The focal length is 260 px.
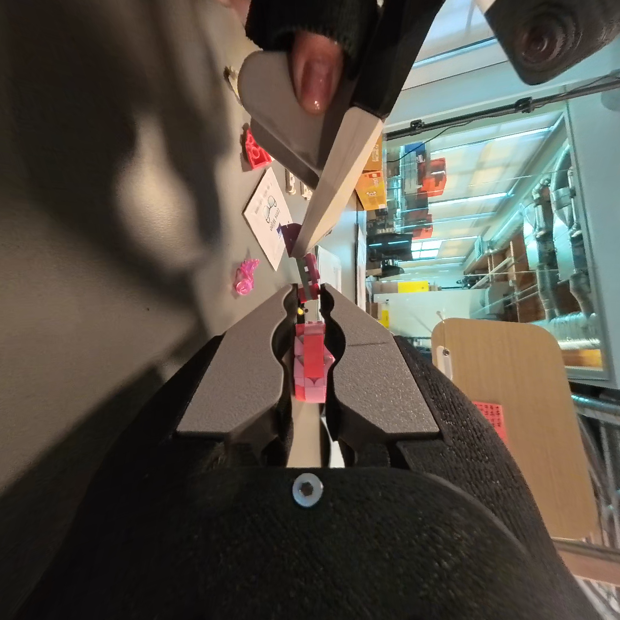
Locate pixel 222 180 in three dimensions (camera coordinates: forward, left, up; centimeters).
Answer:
(13.9, 4.7, 7.0)

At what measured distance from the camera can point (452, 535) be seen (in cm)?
4.4

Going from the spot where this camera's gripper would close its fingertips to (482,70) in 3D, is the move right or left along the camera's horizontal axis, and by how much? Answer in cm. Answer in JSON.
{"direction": "right", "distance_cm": 182.3}

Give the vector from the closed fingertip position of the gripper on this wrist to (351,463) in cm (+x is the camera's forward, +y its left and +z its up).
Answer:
(18.5, -5.4, -21.4)

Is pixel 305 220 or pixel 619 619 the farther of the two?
pixel 619 619

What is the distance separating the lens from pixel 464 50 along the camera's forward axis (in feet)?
8.54

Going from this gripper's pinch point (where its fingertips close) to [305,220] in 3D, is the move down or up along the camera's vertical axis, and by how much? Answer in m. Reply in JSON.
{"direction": "up", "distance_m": 0.027}

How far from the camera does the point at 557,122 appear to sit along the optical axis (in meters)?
3.35

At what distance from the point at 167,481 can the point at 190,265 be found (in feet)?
0.28

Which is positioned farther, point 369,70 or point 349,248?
point 349,248

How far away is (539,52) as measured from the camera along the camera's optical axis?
12.7cm

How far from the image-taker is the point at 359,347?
9.0cm

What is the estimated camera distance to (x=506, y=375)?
474mm

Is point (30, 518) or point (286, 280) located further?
point (286, 280)

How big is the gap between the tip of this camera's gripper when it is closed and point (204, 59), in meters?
0.12

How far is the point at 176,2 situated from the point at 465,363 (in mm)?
558

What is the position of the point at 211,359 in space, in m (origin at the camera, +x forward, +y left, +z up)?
(0.085, 0.032, -0.016)

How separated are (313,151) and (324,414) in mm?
264

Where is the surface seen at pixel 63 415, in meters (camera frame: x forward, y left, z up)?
(0.072, 0.068, -0.029)

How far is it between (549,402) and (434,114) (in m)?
3.46

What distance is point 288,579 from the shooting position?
0.131ft

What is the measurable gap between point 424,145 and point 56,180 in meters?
4.21

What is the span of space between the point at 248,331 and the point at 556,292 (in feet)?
16.69

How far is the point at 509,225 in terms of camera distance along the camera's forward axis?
15.672ft

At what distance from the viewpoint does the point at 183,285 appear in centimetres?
11.3

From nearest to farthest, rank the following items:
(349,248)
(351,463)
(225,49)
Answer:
(225,49) → (351,463) → (349,248)

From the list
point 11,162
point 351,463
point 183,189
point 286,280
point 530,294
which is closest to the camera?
point 11,162
